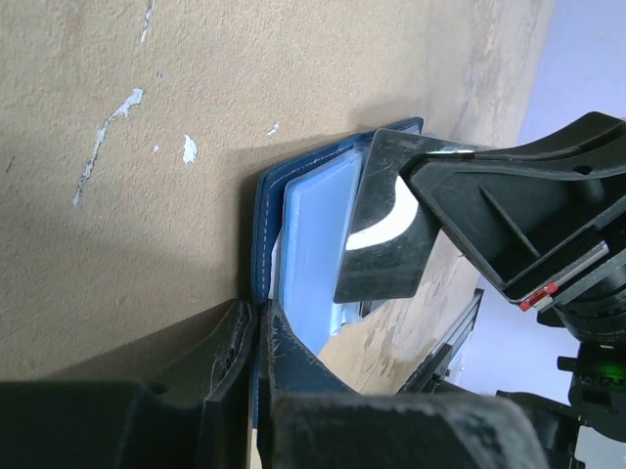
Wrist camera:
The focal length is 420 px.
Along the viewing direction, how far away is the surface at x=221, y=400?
64mm
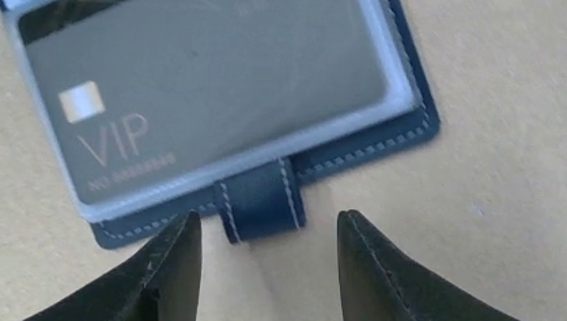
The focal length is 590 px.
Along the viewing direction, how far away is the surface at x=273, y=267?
175mm
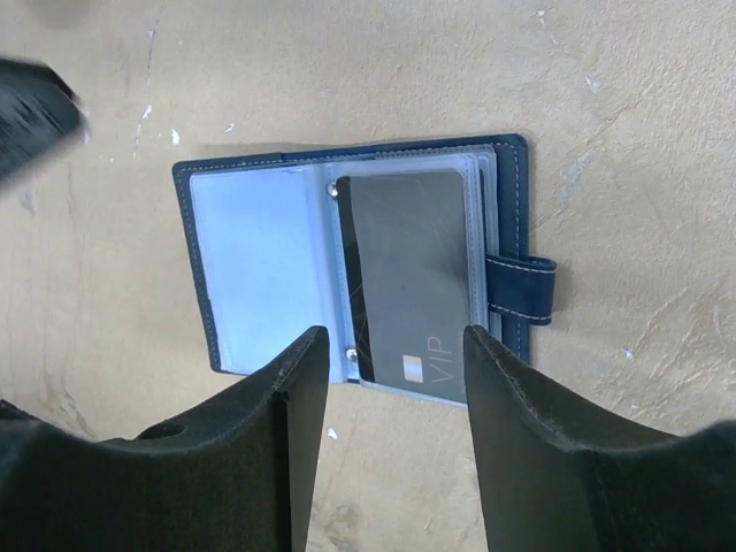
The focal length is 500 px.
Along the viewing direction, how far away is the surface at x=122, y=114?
267mm
